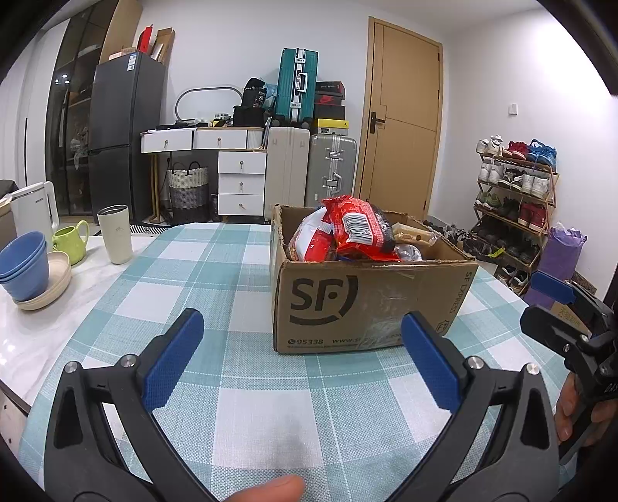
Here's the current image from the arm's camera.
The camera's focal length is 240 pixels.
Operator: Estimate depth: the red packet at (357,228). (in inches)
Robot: 7.4 in
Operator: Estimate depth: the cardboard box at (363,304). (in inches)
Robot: 7.7 in
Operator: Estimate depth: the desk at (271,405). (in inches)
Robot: 6.4 in
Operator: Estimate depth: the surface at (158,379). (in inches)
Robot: 2.3 in
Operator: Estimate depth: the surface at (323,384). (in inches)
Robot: 7.4 in
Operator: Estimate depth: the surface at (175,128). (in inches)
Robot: 58.4 in
